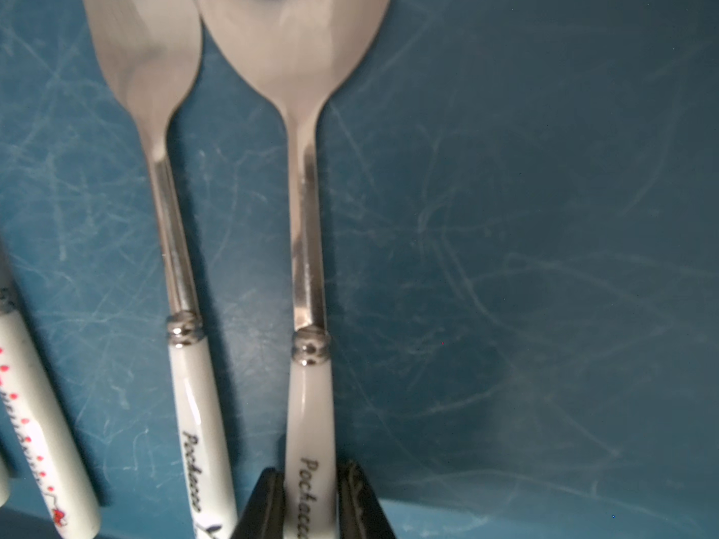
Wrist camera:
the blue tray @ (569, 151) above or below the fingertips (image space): above
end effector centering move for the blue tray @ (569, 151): 4.5 cm right, 8.2 cm up
